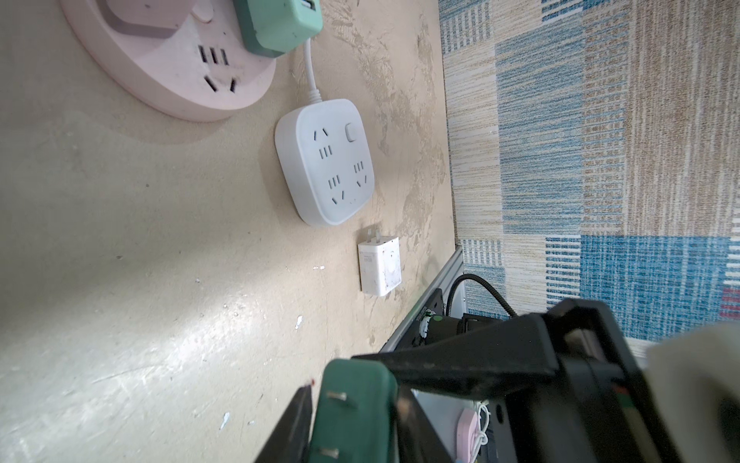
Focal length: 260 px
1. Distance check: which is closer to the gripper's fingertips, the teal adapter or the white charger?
teal adapter
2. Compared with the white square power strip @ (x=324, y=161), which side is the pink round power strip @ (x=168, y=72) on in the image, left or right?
left
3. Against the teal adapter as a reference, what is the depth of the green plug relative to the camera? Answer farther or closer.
closer
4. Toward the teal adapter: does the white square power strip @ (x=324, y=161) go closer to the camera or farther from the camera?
closer
